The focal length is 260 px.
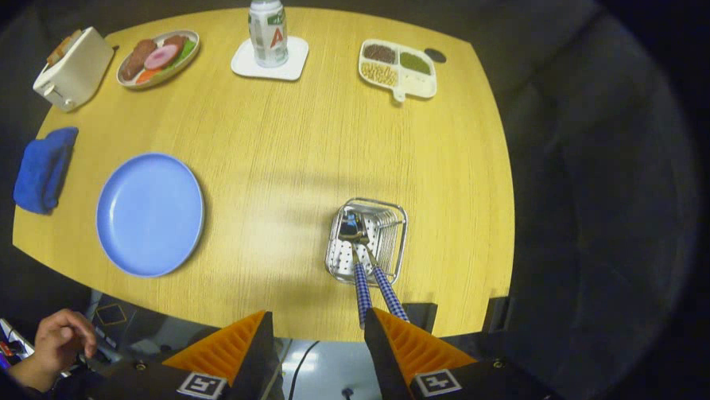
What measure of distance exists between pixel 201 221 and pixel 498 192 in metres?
0.501

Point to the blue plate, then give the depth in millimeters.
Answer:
[149,214], 306 millimeters

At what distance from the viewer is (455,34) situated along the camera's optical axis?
525 millimetres

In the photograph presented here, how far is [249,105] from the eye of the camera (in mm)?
378

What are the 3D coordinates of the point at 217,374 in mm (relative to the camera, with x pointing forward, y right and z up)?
(68, -51, -77)

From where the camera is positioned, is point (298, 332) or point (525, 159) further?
point (525, 159)

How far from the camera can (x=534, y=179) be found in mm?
446

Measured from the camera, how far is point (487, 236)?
0.420 meters

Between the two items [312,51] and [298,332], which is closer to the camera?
[298,332]

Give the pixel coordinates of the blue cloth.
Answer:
[44,170]

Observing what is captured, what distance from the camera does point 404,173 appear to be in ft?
1.335

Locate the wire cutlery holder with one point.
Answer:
(393,231)

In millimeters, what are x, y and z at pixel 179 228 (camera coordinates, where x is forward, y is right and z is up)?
(310, -250, -45)

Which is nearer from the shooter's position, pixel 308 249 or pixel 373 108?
pixel 308 249

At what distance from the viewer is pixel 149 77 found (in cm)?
34.0

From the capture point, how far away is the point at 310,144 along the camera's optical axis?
0.385 metres

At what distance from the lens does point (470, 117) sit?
46.6cm

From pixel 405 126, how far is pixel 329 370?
3.938ft

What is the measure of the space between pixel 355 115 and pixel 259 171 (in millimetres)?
186

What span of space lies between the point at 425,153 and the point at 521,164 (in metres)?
0.245
